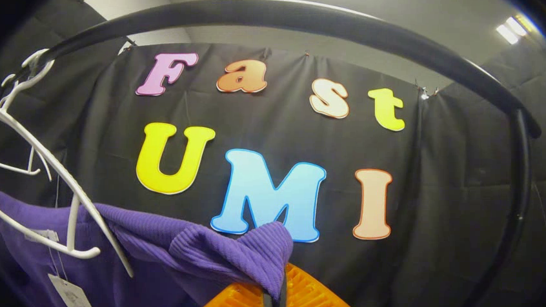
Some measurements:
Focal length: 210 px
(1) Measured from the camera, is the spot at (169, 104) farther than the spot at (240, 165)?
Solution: yes
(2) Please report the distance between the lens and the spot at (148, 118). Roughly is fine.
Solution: around 78cm
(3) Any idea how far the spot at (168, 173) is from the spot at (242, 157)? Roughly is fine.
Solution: around 29cm
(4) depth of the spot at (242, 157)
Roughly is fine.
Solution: around 71cm
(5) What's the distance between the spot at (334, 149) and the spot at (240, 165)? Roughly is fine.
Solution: around 35cm
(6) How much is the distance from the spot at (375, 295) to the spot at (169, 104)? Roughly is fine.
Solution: around 125cm
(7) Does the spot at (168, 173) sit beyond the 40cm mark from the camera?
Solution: yes
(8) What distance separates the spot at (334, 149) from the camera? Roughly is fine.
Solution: around 74cm
